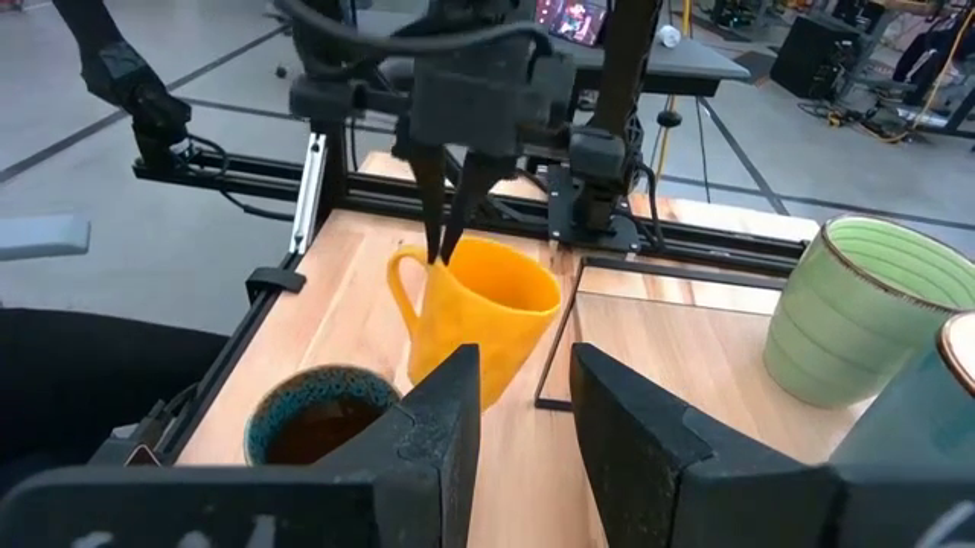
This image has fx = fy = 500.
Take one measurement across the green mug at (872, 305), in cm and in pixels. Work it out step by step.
Real size ≈ 12.5 cm
Edges: (807, 403), (921, 233)
Apparent size = sqrt((921 - 807)^2 + (403 - 233)^2) = 205 px
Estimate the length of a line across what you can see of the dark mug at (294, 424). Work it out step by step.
Real size ≈ 9.3 cm
Edges: (245, 456), (375, 373)
Apparent size = sqrt((375 - 245)^2 + (456 - 373)^2) = 154 px
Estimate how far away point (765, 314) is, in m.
0.394
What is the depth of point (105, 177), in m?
2.078
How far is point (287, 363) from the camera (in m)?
0.474
